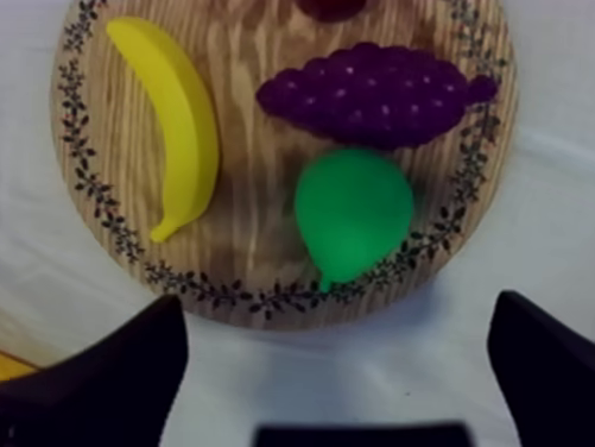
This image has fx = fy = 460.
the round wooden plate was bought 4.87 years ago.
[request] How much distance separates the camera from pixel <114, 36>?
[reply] 27.7 centimetres.
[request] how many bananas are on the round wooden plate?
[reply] there is one banana on the plate.
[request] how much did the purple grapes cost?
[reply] i can't tell the price of the grapes from the photo.
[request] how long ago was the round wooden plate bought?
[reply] 4.87 years ago
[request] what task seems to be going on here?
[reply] picking or placing toy fruit
